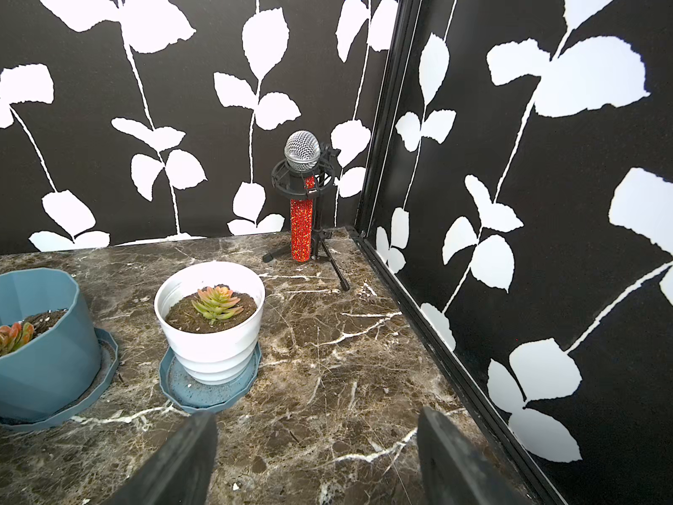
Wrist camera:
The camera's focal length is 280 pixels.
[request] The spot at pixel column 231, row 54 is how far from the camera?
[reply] 50.1 centimetres
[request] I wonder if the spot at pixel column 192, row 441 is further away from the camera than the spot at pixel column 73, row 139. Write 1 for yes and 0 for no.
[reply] 0
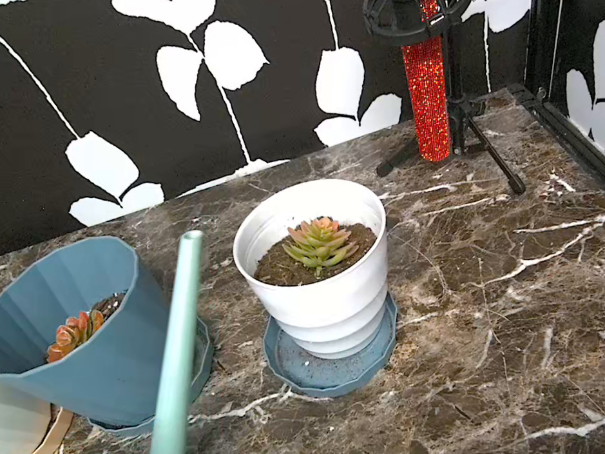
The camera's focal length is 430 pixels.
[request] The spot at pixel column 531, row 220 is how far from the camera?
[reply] 45.9 centimetres
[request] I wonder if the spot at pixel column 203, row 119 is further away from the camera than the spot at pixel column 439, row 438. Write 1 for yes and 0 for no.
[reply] 1
